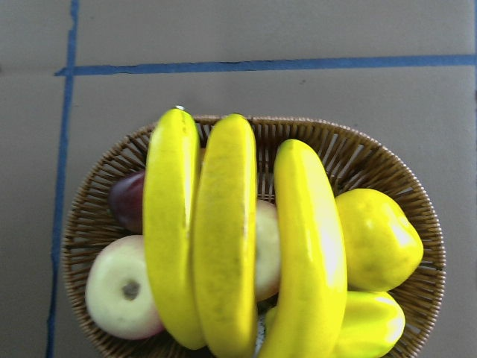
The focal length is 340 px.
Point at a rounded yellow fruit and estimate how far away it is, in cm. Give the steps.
Position in the image: (377, 239)
Edges: (374, 189), (390, 290)
Apparent size = sqrt((390 - 374)**2 + (290 - 189)**2) = 102 px
True size ~ 7.3 cm
Distance = focal length * true size / apparent size = 340 * 7.3 / 102 = 24.3 cm
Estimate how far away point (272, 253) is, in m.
0.247
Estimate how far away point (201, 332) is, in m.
0.230
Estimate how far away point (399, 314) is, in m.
0.253
